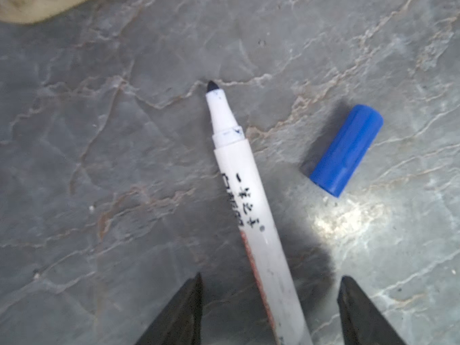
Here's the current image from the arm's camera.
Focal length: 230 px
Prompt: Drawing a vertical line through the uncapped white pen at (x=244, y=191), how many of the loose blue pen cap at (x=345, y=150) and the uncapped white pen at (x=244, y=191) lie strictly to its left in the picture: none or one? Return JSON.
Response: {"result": "none"}

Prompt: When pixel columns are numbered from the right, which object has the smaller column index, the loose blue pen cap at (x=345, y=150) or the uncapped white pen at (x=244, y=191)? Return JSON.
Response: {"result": "the loose blue pen cap"}

